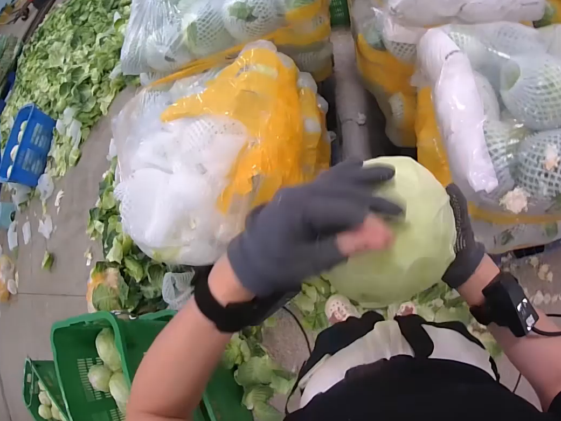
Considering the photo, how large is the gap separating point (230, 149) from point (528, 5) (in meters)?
0.822

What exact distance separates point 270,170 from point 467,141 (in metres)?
0.422

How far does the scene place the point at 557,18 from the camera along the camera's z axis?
0.571 metres

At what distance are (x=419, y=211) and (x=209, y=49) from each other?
0.882 meters

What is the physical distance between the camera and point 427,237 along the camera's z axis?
0.248 meters

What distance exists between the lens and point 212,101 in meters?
0.735

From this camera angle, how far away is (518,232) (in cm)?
82.9

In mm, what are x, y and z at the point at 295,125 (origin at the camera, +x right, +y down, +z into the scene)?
(32, -210, 806)

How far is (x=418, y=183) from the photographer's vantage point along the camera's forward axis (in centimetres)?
25.6

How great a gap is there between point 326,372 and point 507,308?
0.890 feet

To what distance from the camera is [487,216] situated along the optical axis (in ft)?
1.870

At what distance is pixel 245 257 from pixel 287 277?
3.5 centimetres

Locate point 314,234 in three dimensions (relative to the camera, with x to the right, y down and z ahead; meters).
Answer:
(0.024, 0.016, 0.228)

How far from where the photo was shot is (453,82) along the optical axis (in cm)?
55.2

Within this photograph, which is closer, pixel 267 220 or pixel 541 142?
pixel 267 220

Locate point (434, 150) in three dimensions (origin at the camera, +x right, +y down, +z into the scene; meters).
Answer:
(0.393, -0.159, 0.778)

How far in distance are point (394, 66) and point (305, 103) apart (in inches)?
11.71

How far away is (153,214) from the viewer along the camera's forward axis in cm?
83.6

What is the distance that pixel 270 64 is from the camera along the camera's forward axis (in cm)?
77.2

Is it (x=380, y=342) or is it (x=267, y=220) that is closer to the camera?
(x=267, y=220)
